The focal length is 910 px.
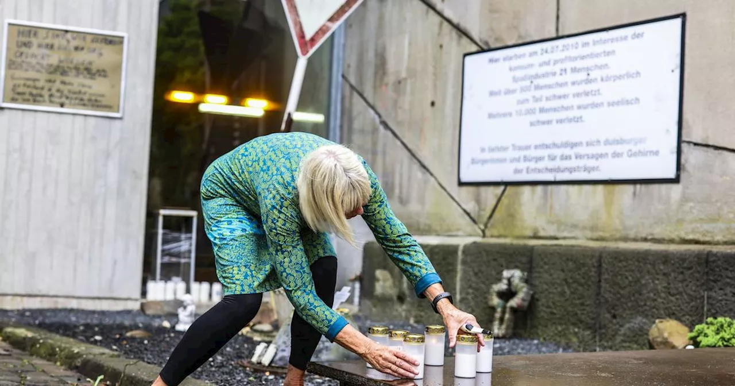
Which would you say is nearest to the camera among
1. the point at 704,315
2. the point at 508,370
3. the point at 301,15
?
the point at 508,370

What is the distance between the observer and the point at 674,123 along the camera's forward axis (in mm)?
5051

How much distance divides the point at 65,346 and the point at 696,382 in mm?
3345

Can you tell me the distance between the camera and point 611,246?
5301mm

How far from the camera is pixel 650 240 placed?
203 inches

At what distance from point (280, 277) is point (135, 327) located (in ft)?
11.8

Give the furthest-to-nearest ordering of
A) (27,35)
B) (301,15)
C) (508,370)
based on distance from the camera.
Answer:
(27,35), (301,15), (508,370)

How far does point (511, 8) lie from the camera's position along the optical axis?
6.16 m

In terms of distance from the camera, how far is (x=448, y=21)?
22.1 feet

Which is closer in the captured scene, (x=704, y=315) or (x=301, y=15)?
(x=704, y=315)

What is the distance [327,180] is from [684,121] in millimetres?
3126

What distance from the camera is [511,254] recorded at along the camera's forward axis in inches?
233

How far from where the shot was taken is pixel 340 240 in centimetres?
751

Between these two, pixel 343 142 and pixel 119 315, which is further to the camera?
pixel 343 142

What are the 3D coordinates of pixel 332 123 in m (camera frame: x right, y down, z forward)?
(-0.31, -0.61, 7.99)

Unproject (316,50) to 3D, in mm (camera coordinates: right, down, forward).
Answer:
(-451, -1260, 8047)

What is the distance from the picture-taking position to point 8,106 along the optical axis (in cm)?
680

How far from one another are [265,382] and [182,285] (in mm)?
3366

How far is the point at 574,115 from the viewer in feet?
18.4

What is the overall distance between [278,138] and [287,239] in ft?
1.33

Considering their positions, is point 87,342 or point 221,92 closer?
point 87,342

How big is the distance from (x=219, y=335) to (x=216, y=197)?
0.47 meters

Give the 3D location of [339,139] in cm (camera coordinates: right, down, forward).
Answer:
(-25, -47, 795)
